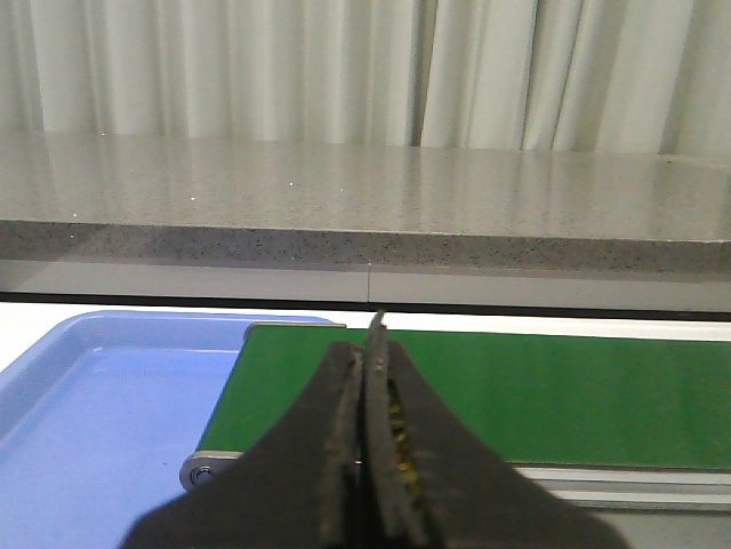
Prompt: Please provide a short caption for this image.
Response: Gripper before green and blue surfaces

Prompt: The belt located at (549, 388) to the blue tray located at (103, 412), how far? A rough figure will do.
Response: ~33 cm

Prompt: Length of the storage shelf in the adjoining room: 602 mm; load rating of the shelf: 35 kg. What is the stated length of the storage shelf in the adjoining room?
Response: 602 mm

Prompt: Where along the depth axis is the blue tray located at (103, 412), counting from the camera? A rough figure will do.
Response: ~44 cm

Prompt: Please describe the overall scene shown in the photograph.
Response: A dark gripper extends upward from the bottom edge of the view, in front of a flat green surface with a metallic edge. A blue tray-like surface lies to the left. Behind them are a speckled stone-like ledge and pale vertical panels or curtains.

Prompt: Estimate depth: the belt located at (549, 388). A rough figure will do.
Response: ~38 cm

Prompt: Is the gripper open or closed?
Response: It appears closed.

